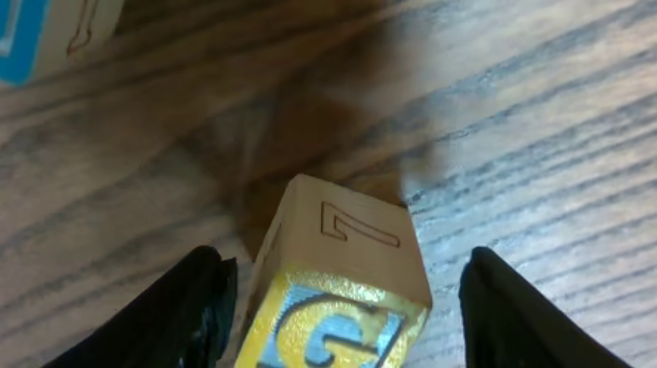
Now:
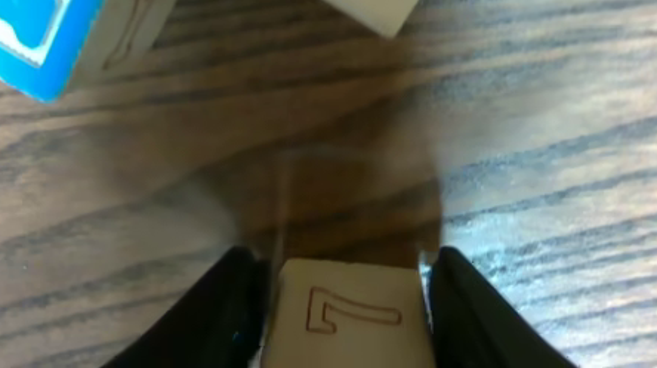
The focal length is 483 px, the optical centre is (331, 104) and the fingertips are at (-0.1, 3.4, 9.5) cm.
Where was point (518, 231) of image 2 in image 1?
[473, 153]
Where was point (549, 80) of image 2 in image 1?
[475, 9]
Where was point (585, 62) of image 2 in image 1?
out of view
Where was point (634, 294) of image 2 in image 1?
[586, 196]
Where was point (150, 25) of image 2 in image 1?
[106, 11]
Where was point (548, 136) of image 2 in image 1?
[482, 62]
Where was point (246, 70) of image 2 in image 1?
[202, 41]
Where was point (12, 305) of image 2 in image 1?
[30, 293]
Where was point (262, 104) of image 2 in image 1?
[222, 70]
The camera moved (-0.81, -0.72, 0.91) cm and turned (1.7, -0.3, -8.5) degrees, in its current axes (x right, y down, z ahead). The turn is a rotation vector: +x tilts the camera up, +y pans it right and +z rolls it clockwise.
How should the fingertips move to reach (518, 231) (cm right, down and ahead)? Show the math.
In image 1: (473, 153)
Lens distortion: small
Corrected for the turn = (473, 153) rotated by (-1.7, 0.3, 8.5) degrees = (466, 188)
Parallax in x = 466 - 518 = -52 px
Pixels from centre = 466 - 331 = 135 px
Depth = (focal length · move right - pixels from centre · move ahead) / parallax = (483 · (-0.81) - 135 · 0.91) / (-52) = (-391.23 - 122.85) / (-52) = -514.08 / (-52) = 9.9 cm
Right of the camera = (x - centre x) · depth / focal length = (518 - 331) · 9.9 / 483 = 3.8 cm
Down from the camera = (y - centre y) · depth / focal length = (231 - 104) · 9.9 / 483 = 2.6 cm
From the fingertips = (right, down, depth) - fingertips = (3.8, 2.6, 9.9) - (-0.1, 3.4, 9.5) = (3.9, -0.8, 0.4) cm
Between the fingers? maybe
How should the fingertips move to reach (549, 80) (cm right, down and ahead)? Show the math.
In image 1: (475, 9)
Lens distortion: small
Corrected for the turn = (475, 9) rotated by (-1.7, 0.3, 8.5) degrees = (488, 46)
Parallax in x = 488 - 549 = -61 px
Pixels from centre = 488 - 331 = 157 px
Depth = (focal length · move right - pixels from centre · move ahead) / parallax = (483 · (-0.81) - 157 · 0.91) / (-61) = (-391.23 - 142.87) / (-61) = -534.1 / (-61) = 8.8 cm
Right of the camera = (x - centre x) · depth / focal length = (549 - 331) · 8.8 / 483 = 4.0 cm
Down from the camera = (y - centre y) · depth / focal length = (80 - 104) · 8.8 / 483 = -0.4 cm
From the fingertips = (right, down, depth) - fingertips = (4.0, -0.4, 8.8) - (-0.1, 3.4, 9.5) = (4.1, -3.8, -0.7) cm
Between the fingers? no
